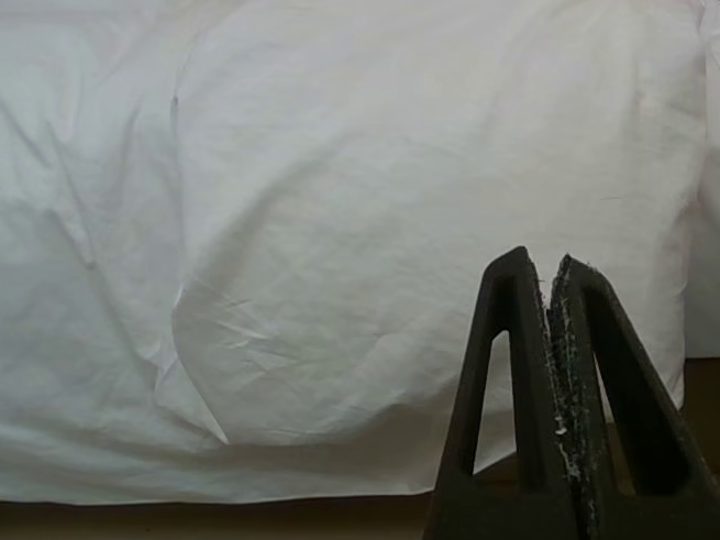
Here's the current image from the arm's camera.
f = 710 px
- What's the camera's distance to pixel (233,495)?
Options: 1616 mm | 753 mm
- 753 mm
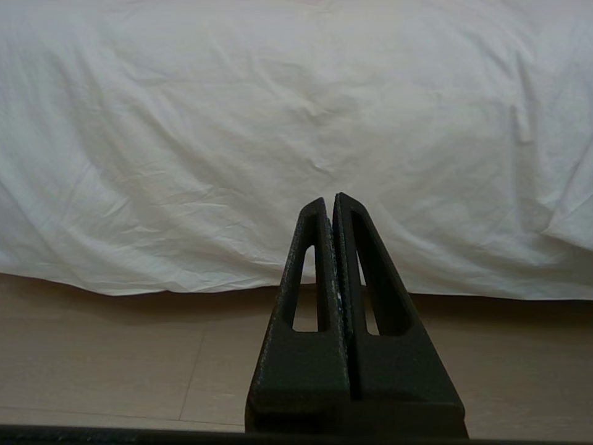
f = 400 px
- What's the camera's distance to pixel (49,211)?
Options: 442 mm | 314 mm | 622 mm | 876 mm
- 622 mm
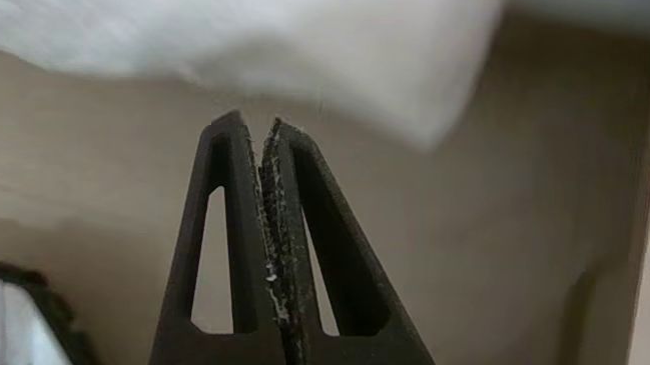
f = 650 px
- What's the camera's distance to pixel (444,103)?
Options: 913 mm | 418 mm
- 418 mm
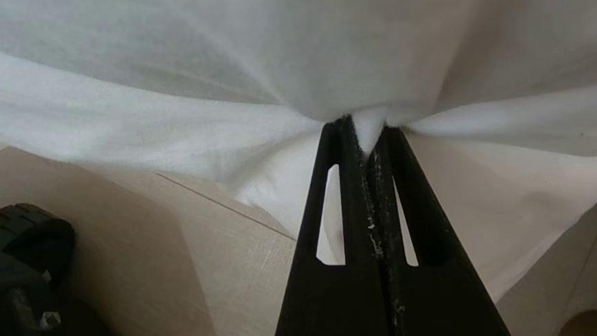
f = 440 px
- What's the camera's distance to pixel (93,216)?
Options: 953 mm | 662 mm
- 662 mm
